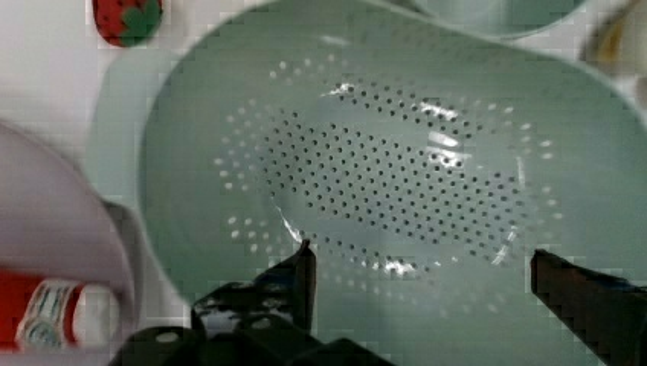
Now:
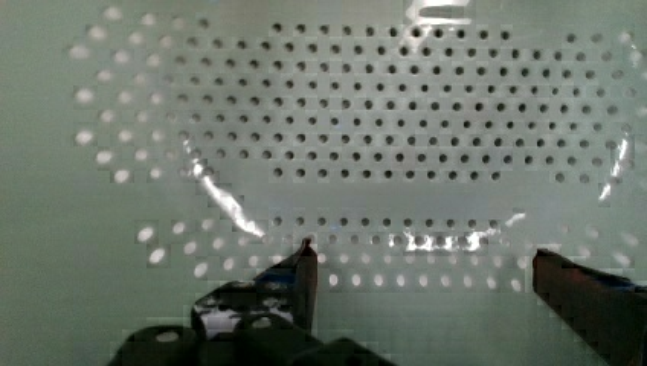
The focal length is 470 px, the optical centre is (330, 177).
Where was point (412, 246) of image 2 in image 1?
out of view
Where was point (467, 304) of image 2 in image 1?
out of view
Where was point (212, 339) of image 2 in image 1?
on the gripper
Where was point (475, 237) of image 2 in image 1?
out of view
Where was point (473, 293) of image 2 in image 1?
out of view
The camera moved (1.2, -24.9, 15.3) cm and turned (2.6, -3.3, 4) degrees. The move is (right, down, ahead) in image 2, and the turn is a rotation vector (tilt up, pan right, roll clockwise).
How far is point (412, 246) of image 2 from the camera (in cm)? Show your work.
Same point in image 1: out of view, so can't triangulate
Depth: about 19.0 cm
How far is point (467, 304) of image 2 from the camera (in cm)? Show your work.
Same point in image 1: out of view, so can't triangulate
Depth: about 19.0 cm
